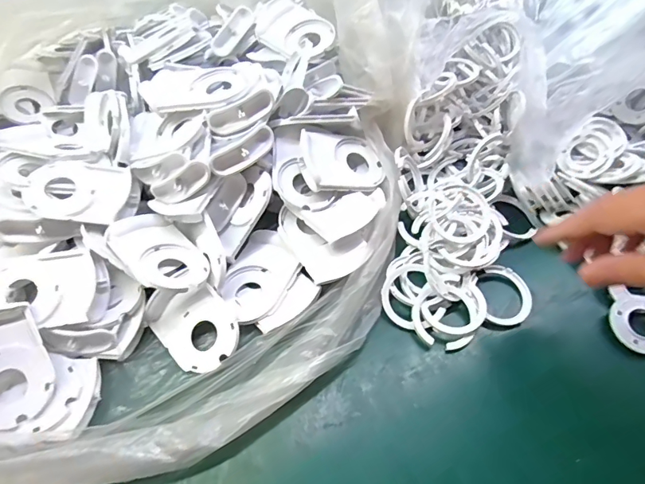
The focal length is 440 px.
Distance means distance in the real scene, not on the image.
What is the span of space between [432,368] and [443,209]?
0.446 feet

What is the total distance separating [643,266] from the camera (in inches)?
9.53

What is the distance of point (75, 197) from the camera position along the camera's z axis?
36.5cm

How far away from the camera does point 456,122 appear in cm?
44.6

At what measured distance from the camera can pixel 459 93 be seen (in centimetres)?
45.6

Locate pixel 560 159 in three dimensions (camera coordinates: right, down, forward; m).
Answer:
(0.214, -0.074, 0.399)

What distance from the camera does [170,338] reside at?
350 millimetres

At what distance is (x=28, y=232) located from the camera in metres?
0.350

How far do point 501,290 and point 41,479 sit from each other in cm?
35.2

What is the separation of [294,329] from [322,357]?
3.6 cm

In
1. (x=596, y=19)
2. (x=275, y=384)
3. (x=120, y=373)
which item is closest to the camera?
(x=275, y=384)

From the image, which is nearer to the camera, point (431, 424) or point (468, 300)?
point (431, 424)

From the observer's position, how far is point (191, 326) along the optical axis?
0.350 m

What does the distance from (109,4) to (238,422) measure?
0.473 metres

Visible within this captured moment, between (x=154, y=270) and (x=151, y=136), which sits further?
(x=151, y=136)

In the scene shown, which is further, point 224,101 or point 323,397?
point 224,101

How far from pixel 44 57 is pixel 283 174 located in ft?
1.160

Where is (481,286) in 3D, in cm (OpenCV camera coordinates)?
(13.4, 3.7, 37.5)

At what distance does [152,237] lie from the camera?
363 millimetres

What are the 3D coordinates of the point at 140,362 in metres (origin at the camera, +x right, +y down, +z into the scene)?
(-0.142, 0.094, 0.346)

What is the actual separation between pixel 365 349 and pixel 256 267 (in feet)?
0.375

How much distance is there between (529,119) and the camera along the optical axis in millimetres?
404

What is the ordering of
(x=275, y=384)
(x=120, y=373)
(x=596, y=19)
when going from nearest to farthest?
1. (x=275, y=384)
2. (x=120, y=373)
3. (x=596, y=19)
